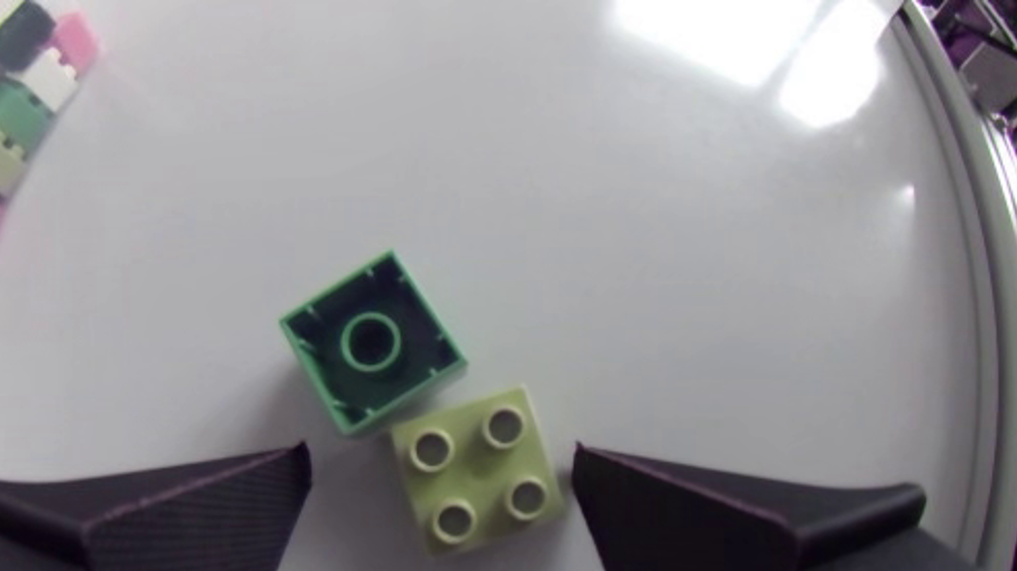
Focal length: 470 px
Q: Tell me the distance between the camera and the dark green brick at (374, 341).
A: 10.8 centimeters.
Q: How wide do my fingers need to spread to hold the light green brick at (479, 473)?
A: 3.1 centimeters.
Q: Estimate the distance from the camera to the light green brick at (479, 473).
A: 9.6 centimeters.
